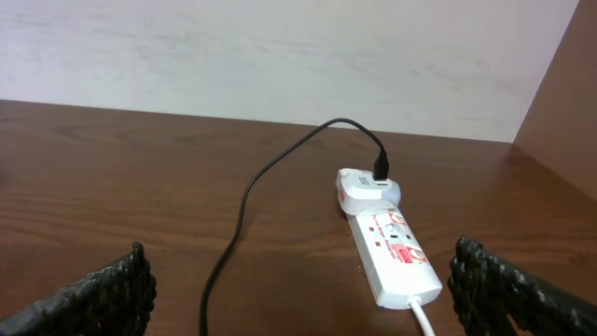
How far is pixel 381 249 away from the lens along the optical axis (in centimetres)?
30.4

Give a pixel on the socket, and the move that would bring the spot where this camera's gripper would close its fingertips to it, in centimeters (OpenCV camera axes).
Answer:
(392,245), offset (9.9, 4.5, 21.3)

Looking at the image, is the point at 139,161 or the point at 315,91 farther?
the point at 315,91

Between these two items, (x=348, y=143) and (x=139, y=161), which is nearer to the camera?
(x=139, y=161)

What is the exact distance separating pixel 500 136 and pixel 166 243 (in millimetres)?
704

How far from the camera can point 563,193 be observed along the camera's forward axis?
49.3 centimetres

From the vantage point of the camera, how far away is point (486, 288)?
0.07m

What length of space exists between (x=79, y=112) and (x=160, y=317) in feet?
1.58

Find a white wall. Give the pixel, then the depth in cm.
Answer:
(281, 56), 55.4 cm

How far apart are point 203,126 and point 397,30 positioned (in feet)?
1.29

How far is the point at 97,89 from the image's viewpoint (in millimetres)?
561

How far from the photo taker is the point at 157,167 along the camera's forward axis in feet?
1.41

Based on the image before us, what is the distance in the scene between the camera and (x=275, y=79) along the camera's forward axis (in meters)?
0.57

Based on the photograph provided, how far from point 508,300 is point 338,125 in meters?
0.57

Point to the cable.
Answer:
(246, 192)

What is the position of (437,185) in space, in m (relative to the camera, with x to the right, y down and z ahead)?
(0.223, 0.029, 0.473)

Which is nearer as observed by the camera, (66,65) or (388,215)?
(388,215)

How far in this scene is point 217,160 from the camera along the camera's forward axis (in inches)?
18.27

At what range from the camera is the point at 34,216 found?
1.065 feet

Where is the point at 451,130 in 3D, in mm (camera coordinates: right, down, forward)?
(336, -79, 653)
